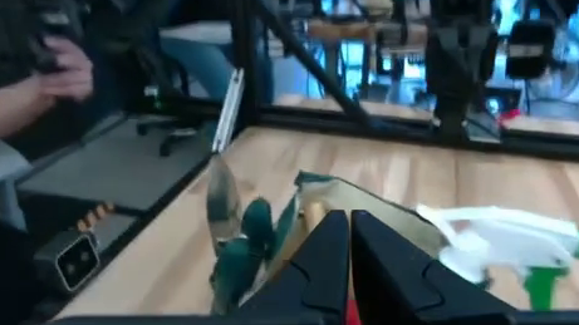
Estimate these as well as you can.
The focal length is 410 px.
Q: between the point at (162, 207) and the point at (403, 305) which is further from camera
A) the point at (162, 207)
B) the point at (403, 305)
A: A)
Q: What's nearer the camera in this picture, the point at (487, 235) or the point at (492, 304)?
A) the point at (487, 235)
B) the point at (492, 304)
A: B)
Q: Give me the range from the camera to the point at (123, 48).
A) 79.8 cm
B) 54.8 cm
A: A)
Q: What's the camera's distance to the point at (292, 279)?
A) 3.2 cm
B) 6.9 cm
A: B)
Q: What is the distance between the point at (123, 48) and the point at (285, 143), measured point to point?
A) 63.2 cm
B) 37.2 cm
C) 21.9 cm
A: B)
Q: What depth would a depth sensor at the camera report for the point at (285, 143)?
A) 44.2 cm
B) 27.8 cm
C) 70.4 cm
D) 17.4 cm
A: C)
